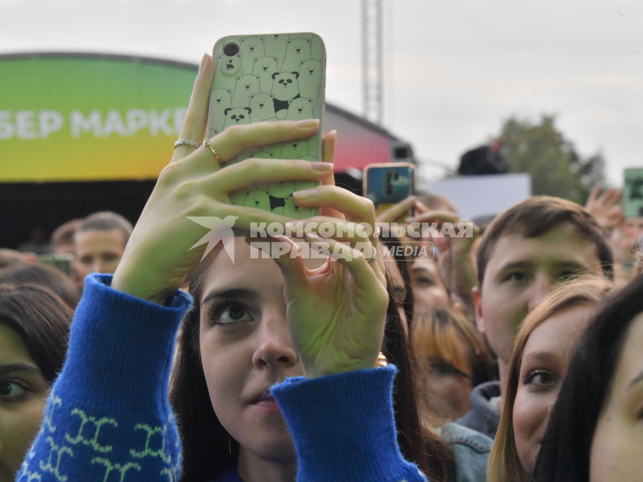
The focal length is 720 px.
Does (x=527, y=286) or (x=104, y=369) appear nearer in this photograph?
(x=104, y=369)

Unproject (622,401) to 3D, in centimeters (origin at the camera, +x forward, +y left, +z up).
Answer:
(107, -45, -24)

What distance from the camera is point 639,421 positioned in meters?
1.03

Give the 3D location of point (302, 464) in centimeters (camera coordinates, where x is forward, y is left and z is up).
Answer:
(122, 3, -38)

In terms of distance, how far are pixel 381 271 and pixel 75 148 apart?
6996mm

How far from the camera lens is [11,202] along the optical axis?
1201cm

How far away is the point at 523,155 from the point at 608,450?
38950 millimetres

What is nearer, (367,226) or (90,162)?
(367,226)

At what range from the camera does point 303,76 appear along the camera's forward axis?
132 cm

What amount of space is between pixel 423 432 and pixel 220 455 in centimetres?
53

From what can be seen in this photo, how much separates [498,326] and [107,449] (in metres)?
1.82

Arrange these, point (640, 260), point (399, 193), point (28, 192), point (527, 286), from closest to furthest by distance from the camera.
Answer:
point (640, 260), point (527, 286), point (399, 193), point (28, 192)

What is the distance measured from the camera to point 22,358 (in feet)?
6.21

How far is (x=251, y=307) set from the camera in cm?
157

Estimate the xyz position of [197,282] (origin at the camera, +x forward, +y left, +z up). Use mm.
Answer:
(1772, 307, -102)

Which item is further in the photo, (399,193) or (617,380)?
(399,193)

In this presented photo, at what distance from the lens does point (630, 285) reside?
115 centimetres

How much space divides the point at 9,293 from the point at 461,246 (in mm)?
2504

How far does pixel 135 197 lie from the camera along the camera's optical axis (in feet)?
36.0

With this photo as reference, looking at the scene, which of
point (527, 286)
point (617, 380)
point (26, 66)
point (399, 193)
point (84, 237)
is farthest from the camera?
point (26, 66)

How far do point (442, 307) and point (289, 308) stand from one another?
2332 mm

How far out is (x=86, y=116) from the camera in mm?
7457

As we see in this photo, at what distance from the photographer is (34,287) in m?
2.17
